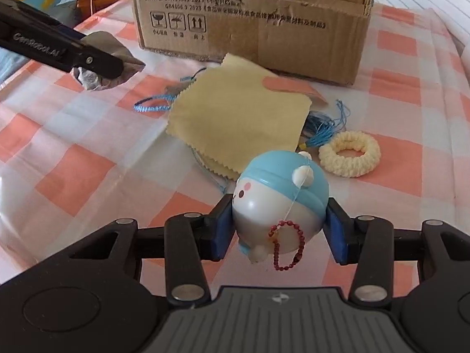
spatial distance the blue-capped white plush toy @ <282, 186> to the box @ <310, 34>: 18.1 cm
required jaw opening for the blue-capped white plush toy @ <282, 186>: 3.9 cm
the cream scrunchie @ <347, 167> grip opening: 4.5 cm
the cream scrunchie @ <347, 167> vs the blue-capped white plush toy @ <282, 186> farther: The cream scrunchie
